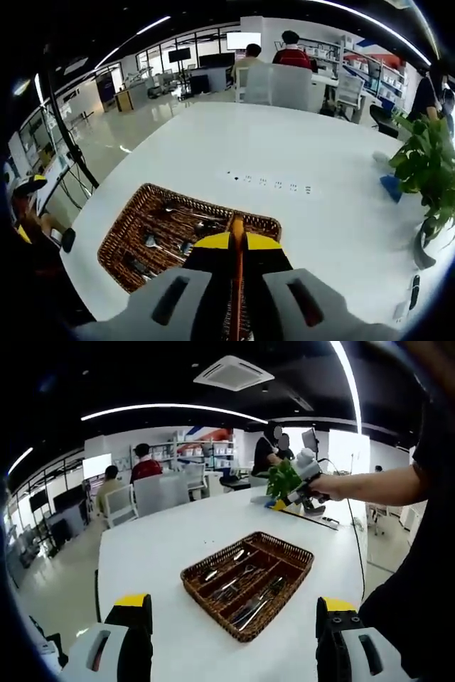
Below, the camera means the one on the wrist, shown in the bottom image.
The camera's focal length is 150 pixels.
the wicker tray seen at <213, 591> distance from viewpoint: 15 in
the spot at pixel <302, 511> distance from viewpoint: 37 in
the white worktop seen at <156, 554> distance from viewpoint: 21 in
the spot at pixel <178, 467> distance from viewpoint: 164 in
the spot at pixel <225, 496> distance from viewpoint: 49 in
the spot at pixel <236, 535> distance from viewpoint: 26 in
